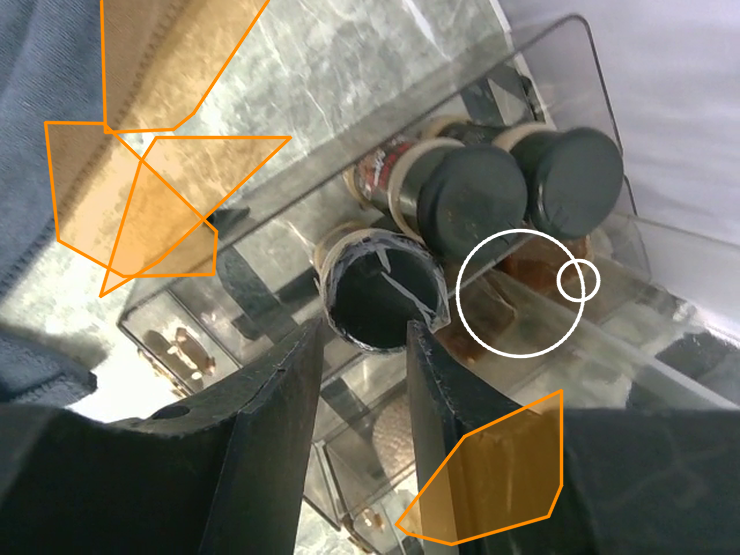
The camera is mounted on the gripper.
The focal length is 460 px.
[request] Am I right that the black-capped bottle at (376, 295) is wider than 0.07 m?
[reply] Nope
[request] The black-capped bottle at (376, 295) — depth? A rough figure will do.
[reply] 0.16 m
